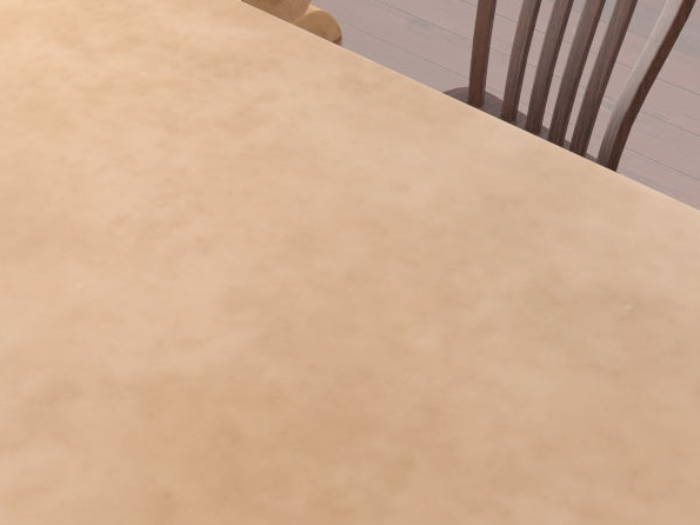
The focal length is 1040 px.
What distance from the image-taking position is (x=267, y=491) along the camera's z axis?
0.64 m

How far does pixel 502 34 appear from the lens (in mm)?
3547

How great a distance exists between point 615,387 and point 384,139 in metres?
0.33

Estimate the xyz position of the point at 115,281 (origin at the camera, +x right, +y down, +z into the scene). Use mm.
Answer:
(-175, 15, 788)

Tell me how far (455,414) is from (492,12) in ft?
3.43

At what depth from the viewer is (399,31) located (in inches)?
141

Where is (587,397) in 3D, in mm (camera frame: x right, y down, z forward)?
(158, 90, 687)

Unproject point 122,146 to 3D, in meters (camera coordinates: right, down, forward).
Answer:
(-0.20, -0.10, 0.92)

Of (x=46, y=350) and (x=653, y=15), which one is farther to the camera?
(x=653, y=15)

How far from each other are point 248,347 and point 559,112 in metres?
0.96

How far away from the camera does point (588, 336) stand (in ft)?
2.40

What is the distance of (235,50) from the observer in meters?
1.04

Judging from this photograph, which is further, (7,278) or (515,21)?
(515,21)

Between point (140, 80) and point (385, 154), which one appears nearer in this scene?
point (385, 154)

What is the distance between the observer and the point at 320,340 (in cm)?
73

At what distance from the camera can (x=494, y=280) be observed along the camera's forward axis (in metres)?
0.78

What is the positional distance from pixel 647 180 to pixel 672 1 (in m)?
1.63

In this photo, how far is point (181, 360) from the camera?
2.38 ft

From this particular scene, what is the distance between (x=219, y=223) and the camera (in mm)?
837

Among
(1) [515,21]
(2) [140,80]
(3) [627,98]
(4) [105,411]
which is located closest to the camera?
(4) [105,411]

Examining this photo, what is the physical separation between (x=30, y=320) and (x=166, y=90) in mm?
310

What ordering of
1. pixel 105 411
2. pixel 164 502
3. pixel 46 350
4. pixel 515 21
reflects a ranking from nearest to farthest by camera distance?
1. pixel 164 502
2. pixel 105 411
3. pixel 46 350
4. pixel 515 21

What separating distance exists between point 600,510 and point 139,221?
429 millimetres
